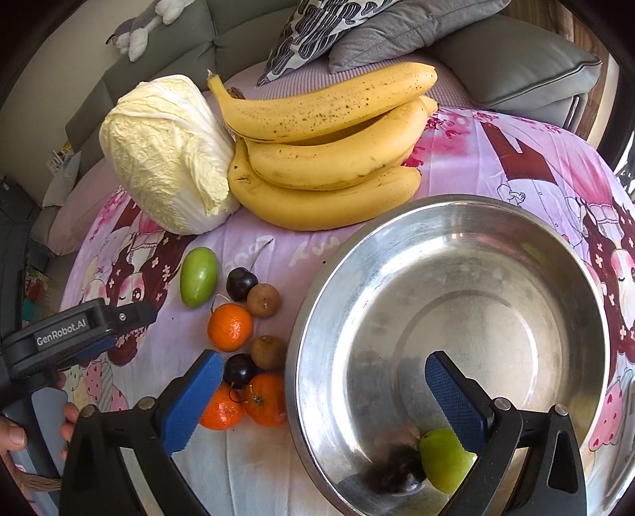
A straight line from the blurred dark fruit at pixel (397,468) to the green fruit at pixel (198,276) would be two hundred seven millimetres long.
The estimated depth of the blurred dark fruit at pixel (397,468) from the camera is one hundred seven millimetres.
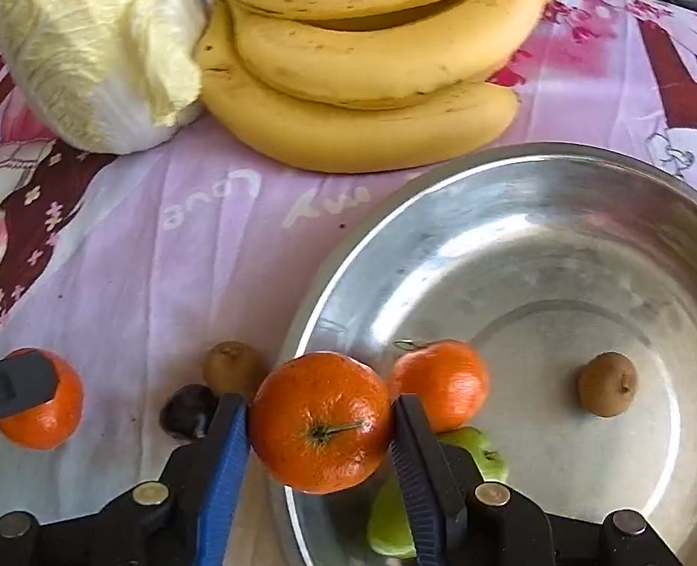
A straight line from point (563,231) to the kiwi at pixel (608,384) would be seventy-seven millimetres long.
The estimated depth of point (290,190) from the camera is two hundred thirty-six millimetres.
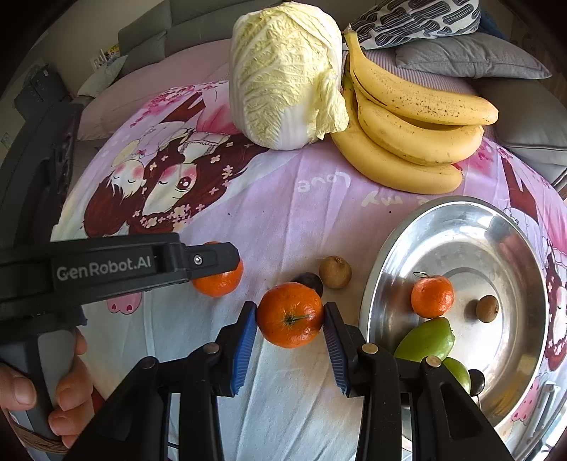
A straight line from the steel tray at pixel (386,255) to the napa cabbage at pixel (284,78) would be one hundred fifty-seven millimetres long.
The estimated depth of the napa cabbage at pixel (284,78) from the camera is one hundred twenty-nine millimetres.
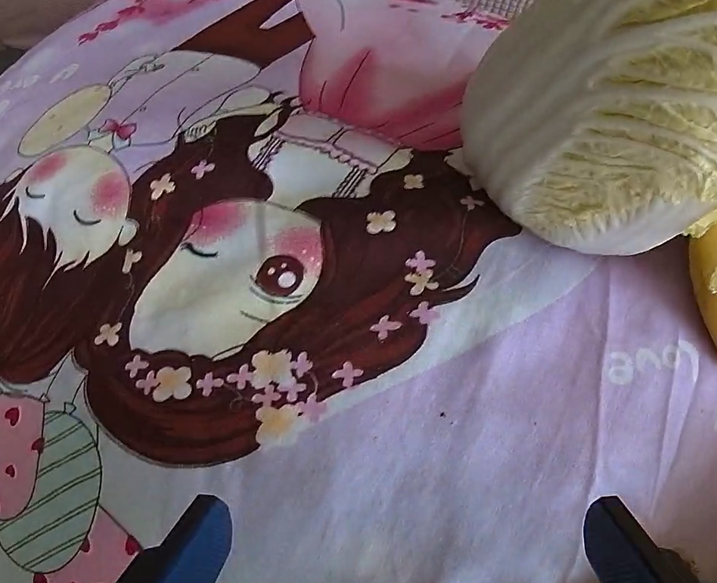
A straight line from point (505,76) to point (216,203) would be one hundred thirty-eight millimetres long.
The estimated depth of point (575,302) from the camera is one hundred eighty-eight millimetres.
